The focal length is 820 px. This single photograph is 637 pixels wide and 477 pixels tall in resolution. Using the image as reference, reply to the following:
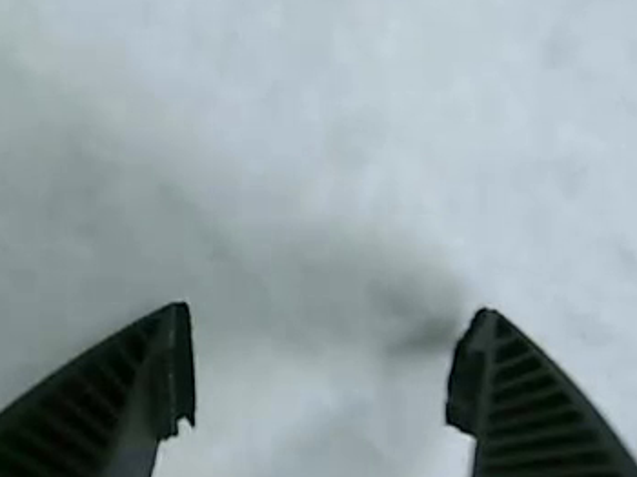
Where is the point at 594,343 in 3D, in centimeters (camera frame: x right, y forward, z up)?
(4.4, 13.8, -1.7)

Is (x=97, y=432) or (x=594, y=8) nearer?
(x=97, y=432)

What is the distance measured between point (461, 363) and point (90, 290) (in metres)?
0.055

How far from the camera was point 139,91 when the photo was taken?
0.372 feet

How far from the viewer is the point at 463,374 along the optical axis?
11.9 centimetres

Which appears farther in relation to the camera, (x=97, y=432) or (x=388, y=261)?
(x=388, y=261)

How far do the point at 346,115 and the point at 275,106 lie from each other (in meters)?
0.010

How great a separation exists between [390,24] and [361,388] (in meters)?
0.057

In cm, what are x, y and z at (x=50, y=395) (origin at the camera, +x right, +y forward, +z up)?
(-3.3, 10.0, -2.0)

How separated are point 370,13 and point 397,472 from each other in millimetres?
75

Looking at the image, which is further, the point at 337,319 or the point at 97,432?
the point at 337,319

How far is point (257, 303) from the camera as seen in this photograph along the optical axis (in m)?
0.126

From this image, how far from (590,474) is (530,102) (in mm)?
54

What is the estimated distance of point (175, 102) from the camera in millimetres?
115

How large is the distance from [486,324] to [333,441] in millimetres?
33

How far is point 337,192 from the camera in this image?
4.84 inches

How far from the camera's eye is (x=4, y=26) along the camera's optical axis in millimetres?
107

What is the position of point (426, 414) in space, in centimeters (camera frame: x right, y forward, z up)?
(1.7, 13.7, -2.9)

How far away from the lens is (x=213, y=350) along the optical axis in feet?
0.419

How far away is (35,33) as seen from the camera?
0.355 feet

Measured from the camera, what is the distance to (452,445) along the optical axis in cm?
14.0
